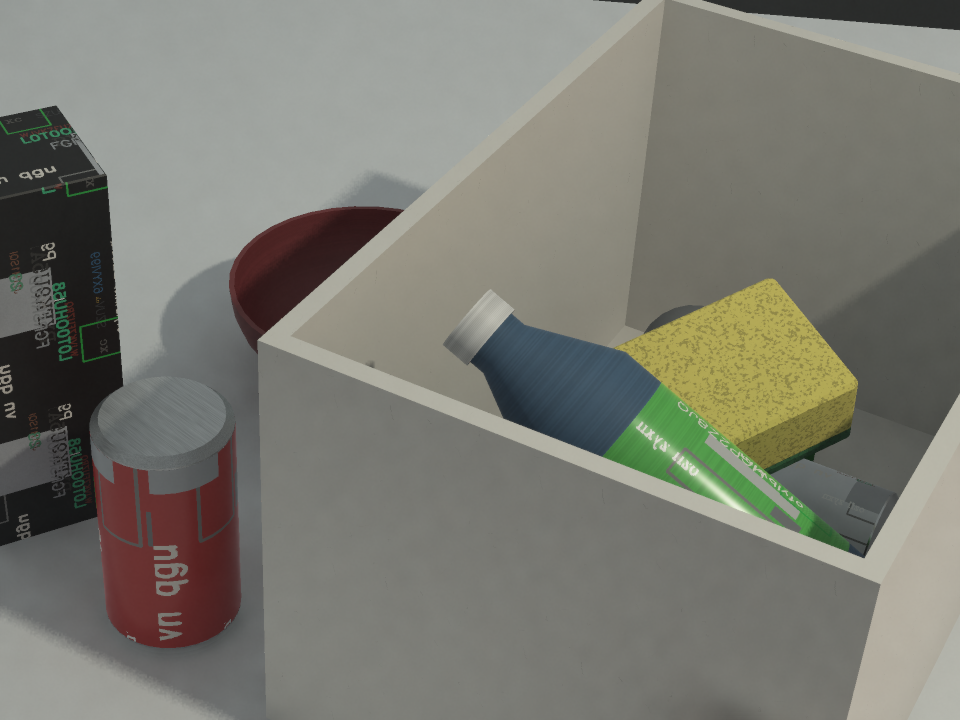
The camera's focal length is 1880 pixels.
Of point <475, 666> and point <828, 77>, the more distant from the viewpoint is point <828, 77>.
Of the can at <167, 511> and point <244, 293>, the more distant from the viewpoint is point <244, 293>.
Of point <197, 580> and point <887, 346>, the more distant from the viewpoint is point <887, 346>.
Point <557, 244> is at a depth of 98.6 centimeters.
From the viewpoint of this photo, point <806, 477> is 95.1 centimeters away.
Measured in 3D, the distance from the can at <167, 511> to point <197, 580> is 4.8 centimeters.
